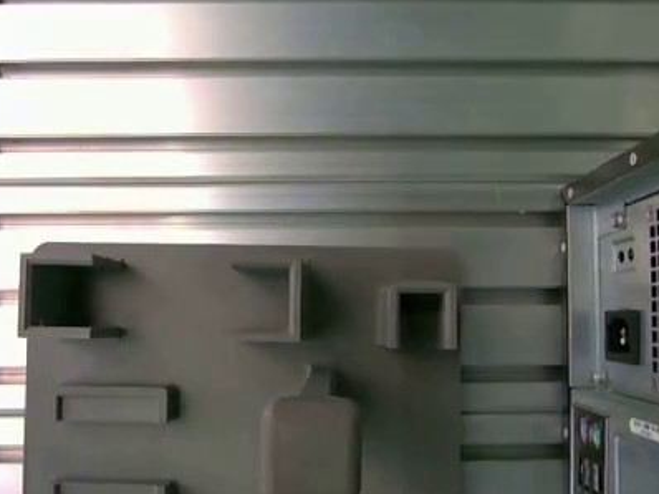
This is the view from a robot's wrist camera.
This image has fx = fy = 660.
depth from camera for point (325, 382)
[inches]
11.2

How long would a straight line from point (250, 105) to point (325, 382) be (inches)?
5.9

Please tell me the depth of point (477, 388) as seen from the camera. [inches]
12.9

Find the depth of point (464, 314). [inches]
13.1

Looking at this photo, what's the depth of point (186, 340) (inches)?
12.8

